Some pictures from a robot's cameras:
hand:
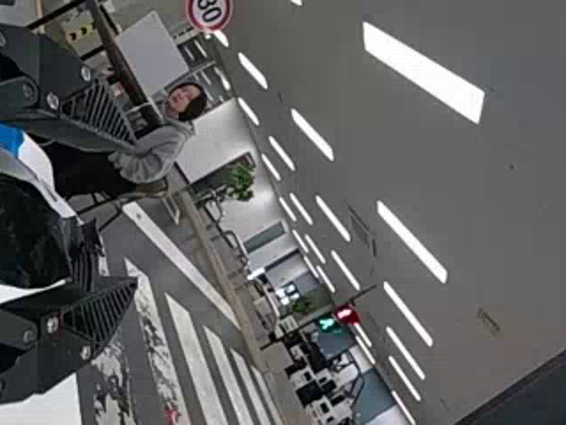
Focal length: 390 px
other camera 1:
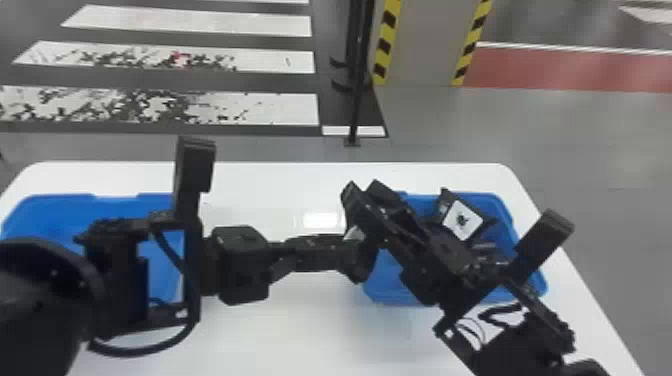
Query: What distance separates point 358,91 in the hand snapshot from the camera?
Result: roughly 394 cm
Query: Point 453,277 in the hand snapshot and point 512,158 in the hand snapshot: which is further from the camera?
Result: point 453,277 in the hand snapshot
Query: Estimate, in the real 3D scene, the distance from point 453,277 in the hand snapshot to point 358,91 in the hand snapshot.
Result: roughly 222 cm
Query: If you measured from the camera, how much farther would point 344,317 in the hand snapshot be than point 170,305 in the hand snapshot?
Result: roughly 317 cm
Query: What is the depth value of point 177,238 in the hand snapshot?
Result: roughly 615 cm
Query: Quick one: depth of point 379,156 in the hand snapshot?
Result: roughly 429 cm
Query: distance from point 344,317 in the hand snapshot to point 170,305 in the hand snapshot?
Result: roughly 398 cm
